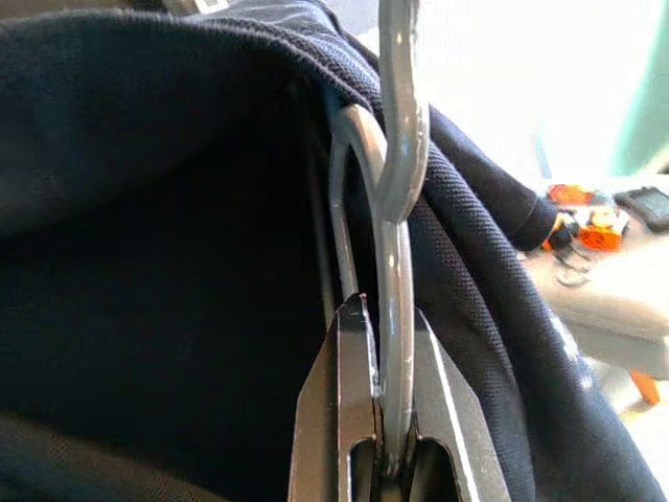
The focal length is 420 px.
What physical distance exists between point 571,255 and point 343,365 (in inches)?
40.87

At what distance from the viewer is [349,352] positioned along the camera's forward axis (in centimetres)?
7.6

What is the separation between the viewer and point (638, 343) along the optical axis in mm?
857

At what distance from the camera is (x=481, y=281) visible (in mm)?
99

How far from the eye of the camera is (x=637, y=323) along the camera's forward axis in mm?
825

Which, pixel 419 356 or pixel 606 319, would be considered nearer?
pixel 419 356

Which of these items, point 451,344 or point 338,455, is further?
point 451,344

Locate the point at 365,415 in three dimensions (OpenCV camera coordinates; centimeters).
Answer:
(0.5, 2.6, 6.5)

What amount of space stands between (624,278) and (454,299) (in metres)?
0.94

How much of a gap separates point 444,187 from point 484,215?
12 millimetres

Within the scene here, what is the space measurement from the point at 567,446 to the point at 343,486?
0.238 feet

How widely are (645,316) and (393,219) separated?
966 mm

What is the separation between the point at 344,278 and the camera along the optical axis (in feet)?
0.34

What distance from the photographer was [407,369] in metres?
0.07

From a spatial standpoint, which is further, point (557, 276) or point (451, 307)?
point (557, 276)

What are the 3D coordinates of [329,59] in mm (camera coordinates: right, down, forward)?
(-1, -39, 87)

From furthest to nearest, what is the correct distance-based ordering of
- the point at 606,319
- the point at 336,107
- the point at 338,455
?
the point at 606,319 → the point at 336,107 → the point at 338,455

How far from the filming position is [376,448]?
6.3 cm

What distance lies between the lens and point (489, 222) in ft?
0.31

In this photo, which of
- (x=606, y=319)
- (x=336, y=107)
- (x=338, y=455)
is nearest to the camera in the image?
(x=338, y=455)

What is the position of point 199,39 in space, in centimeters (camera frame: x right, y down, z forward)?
(-2.9, -4.4, 8.9)

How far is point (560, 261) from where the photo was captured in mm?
958
